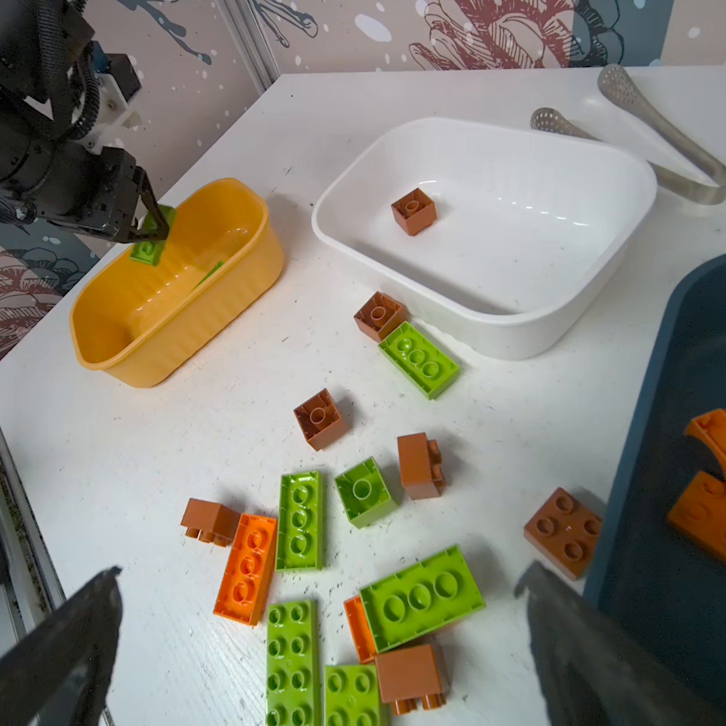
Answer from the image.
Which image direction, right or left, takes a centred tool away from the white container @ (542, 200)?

left

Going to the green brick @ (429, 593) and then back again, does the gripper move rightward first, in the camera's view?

yes

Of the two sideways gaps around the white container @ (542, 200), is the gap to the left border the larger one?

yes

